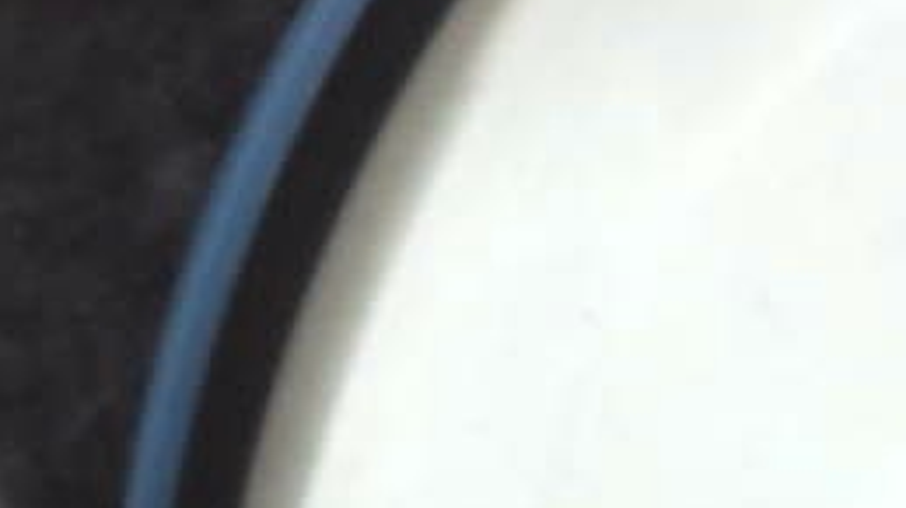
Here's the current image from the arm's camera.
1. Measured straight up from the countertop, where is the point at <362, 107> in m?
0.017 metres
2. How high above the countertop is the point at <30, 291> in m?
0.000 metres
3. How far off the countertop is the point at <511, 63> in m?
0.016 metres
